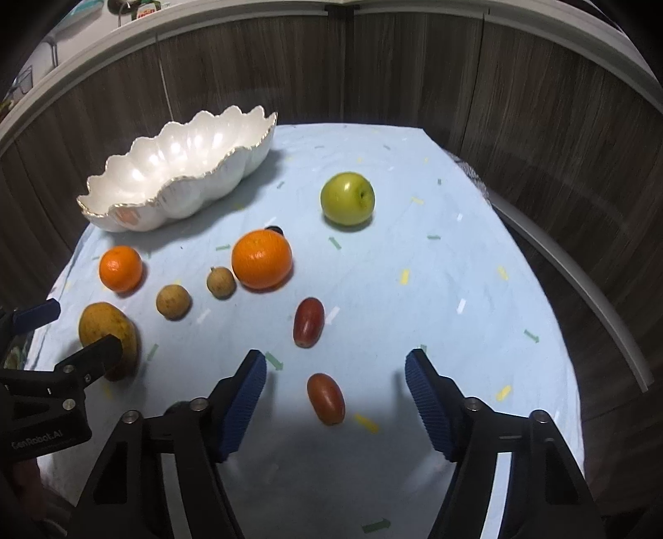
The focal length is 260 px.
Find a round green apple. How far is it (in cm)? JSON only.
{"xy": [346, 197], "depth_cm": 20.0}
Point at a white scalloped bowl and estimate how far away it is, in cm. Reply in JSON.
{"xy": [169, 175], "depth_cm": 30.7}
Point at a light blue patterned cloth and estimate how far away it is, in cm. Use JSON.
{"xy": [436, 274], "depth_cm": 19.2}
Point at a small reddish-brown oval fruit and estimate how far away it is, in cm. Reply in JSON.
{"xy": [325, 395], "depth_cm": 12.7}
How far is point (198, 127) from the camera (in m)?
0.323
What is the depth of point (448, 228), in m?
0.226
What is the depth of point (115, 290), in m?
0.167
